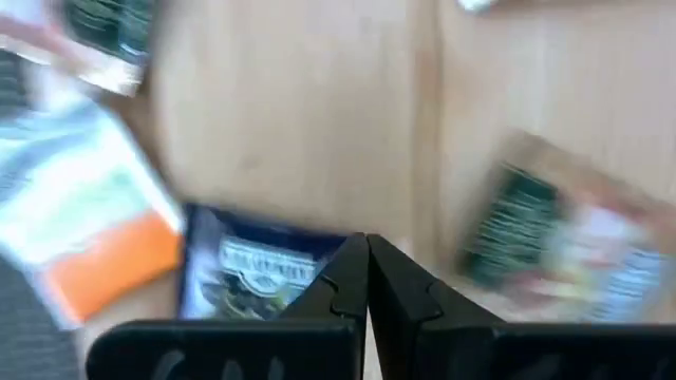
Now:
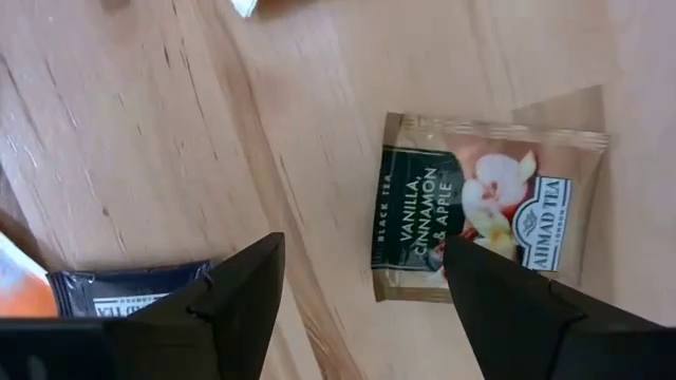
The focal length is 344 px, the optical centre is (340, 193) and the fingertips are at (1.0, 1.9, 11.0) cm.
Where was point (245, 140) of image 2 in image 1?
[416, 131]
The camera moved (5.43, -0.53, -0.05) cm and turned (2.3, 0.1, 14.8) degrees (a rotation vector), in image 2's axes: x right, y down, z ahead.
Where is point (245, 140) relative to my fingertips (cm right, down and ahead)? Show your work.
In image 1: (416, 131)
Lens distortion: small
Without the rotation = (416, 131) rotated by (-2.3, -0.1, -14.8) degrees = (398, 128)
Shift in x = 398 - 245 = 153 px
Pixels from centre = 398 - 340 = 58 px
Depth = (focal length × move right - pixels from centre × move ahead) / shift = (344 × 5.43 - 58 × (-0.05)) / 153 = (1867.92 - (-2.9)) / 153 = 1870.82 / 153 = 12.2 cm
Right of the camera = (x - centre x) × depth / focal length = (245 - 340) × 12.2 / 344 = -3.4 cm
Down from the camera = (y - centre y) × depth / focal length = (140 - 193) × 12.2 / 344 = -1.9 cm
From the fingertips = (right, down, depth) - fingertips = (-3.4, -1.9, 12.2) - (1.0, 1.9, 11.0) = (-4.4, -3.8, 1.2) cm
Is that point where the fingertips would close? no
